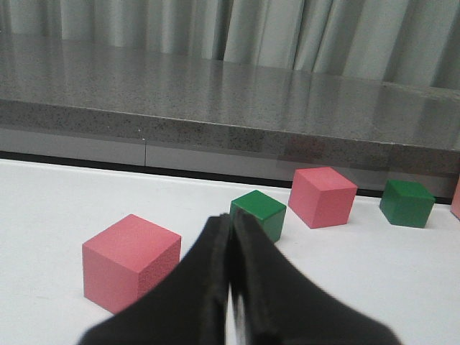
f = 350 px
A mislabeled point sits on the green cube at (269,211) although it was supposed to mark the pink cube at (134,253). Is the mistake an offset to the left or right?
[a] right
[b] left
[a] right

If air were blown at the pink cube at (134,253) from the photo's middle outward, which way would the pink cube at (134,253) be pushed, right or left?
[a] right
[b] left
[b] left

